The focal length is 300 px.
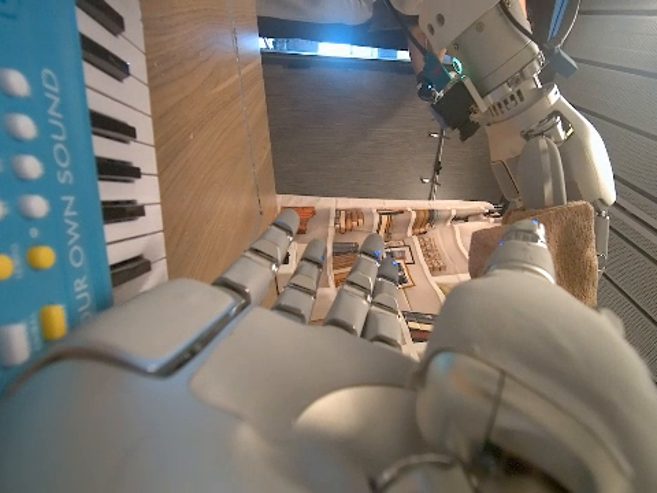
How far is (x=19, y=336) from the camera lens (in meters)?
0.098

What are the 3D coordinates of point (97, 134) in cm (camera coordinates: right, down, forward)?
(-10.5, -4.7, 15.6)

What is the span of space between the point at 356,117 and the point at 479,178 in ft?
3.223

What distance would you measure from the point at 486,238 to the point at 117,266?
0.749 feet

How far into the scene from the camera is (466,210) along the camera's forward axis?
1157 mm

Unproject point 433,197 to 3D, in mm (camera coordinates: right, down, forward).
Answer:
(778, -329, 2174)

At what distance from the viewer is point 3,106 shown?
0.324ft

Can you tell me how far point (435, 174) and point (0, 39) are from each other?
7.214 feet

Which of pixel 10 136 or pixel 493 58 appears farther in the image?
pixel 493 58

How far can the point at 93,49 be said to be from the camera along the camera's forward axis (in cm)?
15.0

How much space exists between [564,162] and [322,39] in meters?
1.572

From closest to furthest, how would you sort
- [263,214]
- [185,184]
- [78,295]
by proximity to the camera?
[78,295] < [185,184] < [263,214]

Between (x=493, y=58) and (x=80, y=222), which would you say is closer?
(x=80, y=222)

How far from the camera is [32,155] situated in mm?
107

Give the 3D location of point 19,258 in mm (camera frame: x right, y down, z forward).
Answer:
(-90, 3, 101)

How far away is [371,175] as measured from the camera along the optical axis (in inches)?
82.96

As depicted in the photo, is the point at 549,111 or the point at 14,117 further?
the point at 549,111

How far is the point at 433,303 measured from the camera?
2.681 ft

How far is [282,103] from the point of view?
1.896m

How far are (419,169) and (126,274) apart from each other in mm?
2128

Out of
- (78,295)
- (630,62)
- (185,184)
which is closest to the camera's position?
(78,295)

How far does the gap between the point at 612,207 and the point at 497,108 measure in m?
1.718

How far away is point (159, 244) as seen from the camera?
0.206 meters
